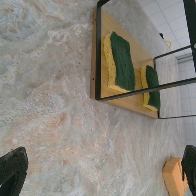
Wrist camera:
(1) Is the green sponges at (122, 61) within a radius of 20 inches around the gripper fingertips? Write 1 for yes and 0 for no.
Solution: 1
